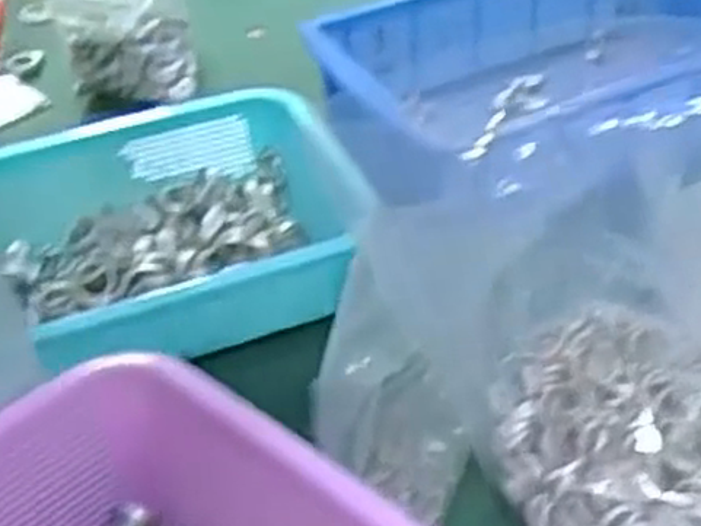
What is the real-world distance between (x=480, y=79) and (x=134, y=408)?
1.463 ft

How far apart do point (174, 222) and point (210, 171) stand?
44 mm

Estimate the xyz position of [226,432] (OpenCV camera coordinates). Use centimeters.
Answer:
(-5.3, 7.2, 45.0)

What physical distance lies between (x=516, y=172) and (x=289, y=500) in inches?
9.66

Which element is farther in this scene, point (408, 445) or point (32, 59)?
point (32, 59)

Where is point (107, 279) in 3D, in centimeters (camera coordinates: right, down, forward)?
(-14.4, 0.9, 62.8)

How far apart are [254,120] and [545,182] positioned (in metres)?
0.213

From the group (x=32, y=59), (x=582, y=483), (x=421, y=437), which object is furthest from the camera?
(x=32, y=59)

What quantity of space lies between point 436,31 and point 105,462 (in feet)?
1.425

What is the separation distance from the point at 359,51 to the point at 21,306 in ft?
0.982

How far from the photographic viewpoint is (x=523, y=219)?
1.871 feet

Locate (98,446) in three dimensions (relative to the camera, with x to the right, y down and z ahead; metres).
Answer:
(-0.115, 0.084, 0.484)

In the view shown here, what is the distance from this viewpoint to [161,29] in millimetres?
819

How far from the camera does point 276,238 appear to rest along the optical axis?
25.23 inches

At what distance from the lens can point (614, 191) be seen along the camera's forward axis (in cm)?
58.3

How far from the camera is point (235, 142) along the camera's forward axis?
695 mm

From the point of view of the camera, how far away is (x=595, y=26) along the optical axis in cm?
84.3

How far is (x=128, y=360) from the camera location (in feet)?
1.547

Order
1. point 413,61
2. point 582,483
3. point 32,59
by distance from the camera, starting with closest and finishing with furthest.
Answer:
point 582,483, point 413,61, point 32,59

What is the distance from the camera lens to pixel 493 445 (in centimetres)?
49.8

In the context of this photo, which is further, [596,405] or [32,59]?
[32,59]

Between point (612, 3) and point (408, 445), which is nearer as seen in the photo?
point (408, 445)

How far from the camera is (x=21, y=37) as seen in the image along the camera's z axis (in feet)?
2.940
